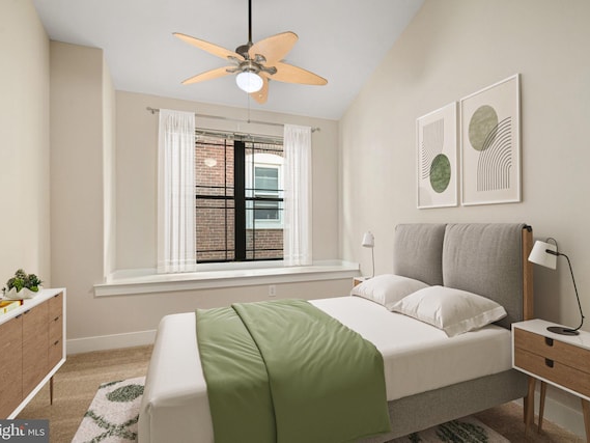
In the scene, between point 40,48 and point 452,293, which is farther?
point 40,48

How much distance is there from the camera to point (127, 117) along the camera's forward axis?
3.62 m

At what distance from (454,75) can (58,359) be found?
11.8 feet

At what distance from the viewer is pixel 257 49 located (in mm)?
2112

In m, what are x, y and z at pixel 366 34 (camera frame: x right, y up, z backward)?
(0.72, 1.88, -3.14)

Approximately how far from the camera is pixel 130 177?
363 centimetres

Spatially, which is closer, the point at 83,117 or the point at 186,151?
the point at 83,117

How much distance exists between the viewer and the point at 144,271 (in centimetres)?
368

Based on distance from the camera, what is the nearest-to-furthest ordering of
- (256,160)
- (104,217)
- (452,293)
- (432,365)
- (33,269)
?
(432,365), (452,293), (33,269), (104,217), (256,160)

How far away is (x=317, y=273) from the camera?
12.6ft

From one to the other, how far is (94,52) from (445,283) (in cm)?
368

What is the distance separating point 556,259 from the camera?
1.70 metres

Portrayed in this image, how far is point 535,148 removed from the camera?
1.94 meters

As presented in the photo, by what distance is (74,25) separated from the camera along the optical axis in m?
2.76

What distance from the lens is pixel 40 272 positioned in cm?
269

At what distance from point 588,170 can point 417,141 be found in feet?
4.70

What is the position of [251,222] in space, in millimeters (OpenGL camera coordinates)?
(-582, -16, -4293)

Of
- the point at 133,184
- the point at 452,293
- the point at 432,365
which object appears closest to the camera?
the point at 432,365

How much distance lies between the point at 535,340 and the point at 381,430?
94 centimetres

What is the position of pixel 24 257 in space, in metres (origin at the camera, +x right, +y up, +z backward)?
(-1.97, -0.27, -2.39)

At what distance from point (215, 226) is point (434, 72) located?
9.93ft

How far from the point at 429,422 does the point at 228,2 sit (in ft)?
10.7
